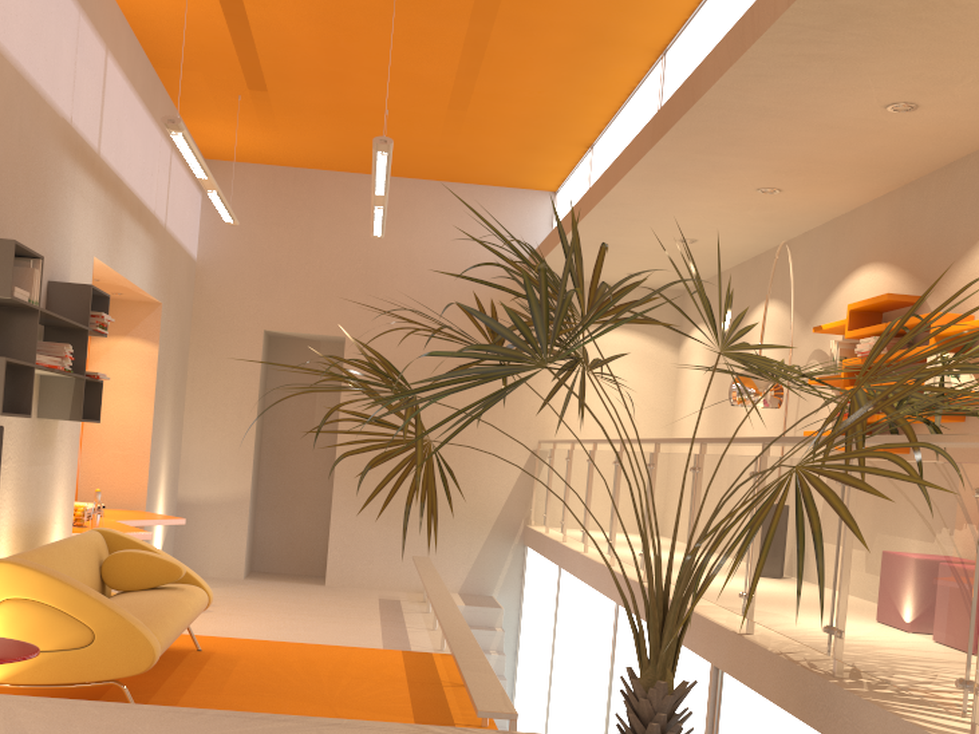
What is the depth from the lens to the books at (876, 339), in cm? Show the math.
Edge pixels: (859, 342), (897, 338)
Physical size across the line of sight ~ 23.0 cm
Apparent size = sqrt((897 - 859)**2 + (342 - 338)**2) = 38 px
Focal length ~ 1190 px
Depth = focal length * physical size / apparent size = 1190 * 23.0 / 38 = 720.3 cm
